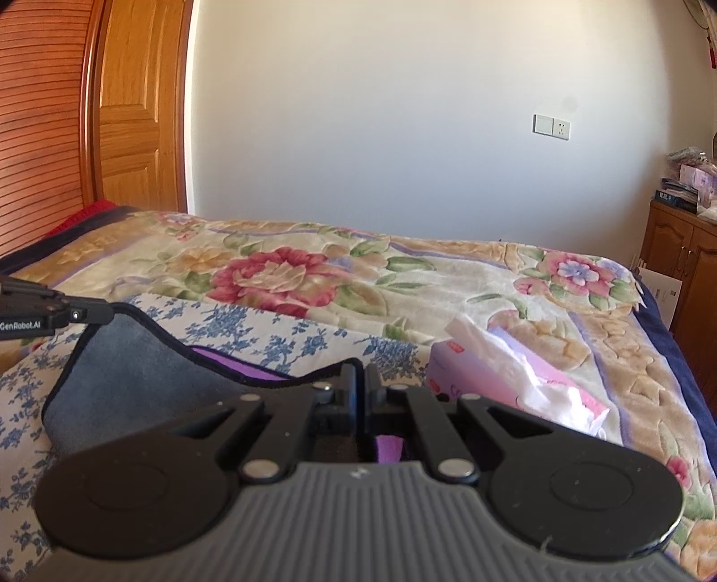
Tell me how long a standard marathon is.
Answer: A standard marathon is 42.195 kilometres long, or about 26.2 miles.
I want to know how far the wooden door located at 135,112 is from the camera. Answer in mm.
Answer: 1189 mm
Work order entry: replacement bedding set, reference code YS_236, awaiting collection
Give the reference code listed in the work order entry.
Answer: YS_236
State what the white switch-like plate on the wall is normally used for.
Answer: Supplying or controlling electricity
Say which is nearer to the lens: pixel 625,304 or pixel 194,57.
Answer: Pixel 625,304
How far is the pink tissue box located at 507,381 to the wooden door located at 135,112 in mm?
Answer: 1852 mm
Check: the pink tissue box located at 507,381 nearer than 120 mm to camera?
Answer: No
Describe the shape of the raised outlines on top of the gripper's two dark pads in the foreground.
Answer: They are round, looking like flattened ovals from this angle.
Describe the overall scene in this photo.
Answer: A room with a plain pale wall is seen from behind a dark gripper, with a quilted floral cover spread across a broad surface. A pink pack with white tissue sticking out and a grey cloth-like item with black edging lie on a blue and white patterned fabric. Wooden doors or cabinets stand at the left and right sides.
